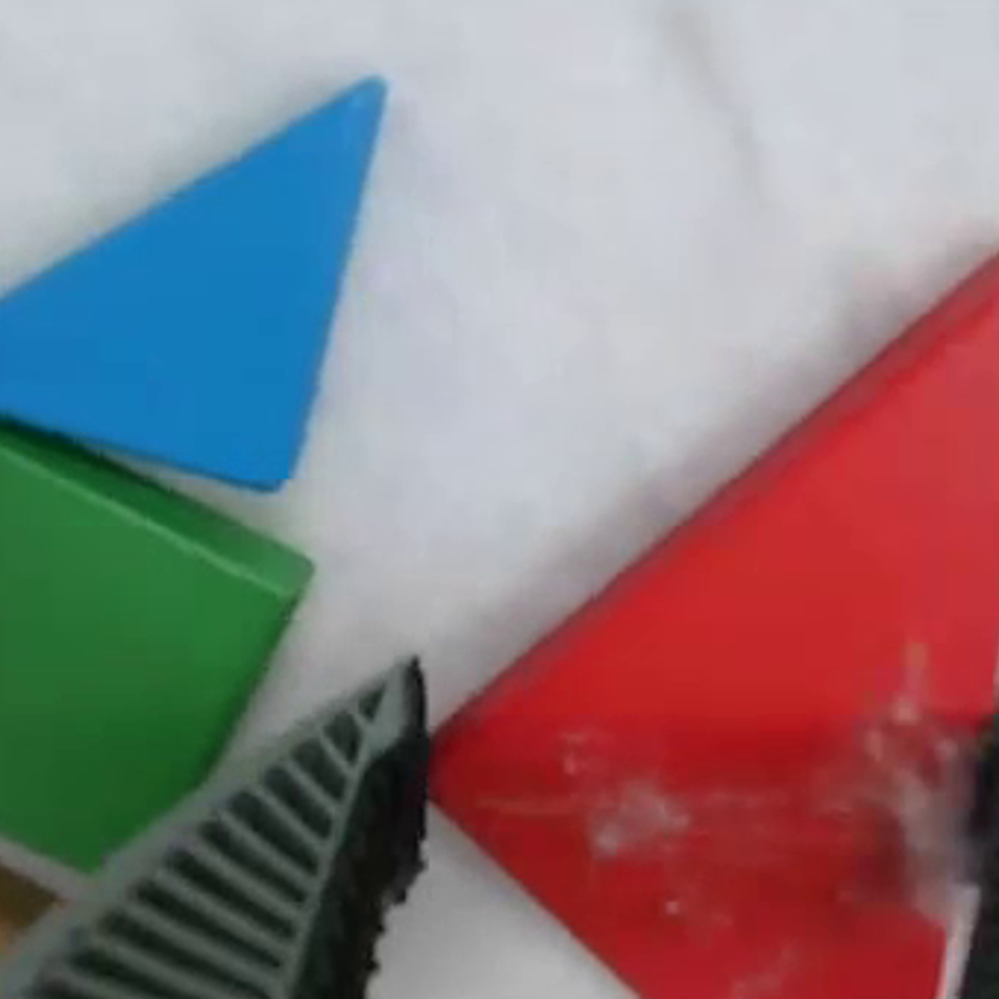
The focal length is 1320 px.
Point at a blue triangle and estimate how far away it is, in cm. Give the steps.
Location: (186, 304)
Edge pixels: (130, 222), (284, 483)
Apparent size = √((284 − 130)² + (483 − 222)²) = 303 px
Physical size ≈ 2.3 cm
Distance = focal length × physical size / apparent size = 1320 × 2.3 / 303 = 10.0 cm
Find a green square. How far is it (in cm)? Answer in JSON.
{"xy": [36, 642], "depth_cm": 11.0}
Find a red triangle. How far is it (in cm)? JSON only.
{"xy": [762, 656], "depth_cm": 11.1}
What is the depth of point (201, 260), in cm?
10.1
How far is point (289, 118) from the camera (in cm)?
10.5
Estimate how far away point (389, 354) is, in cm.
11.1
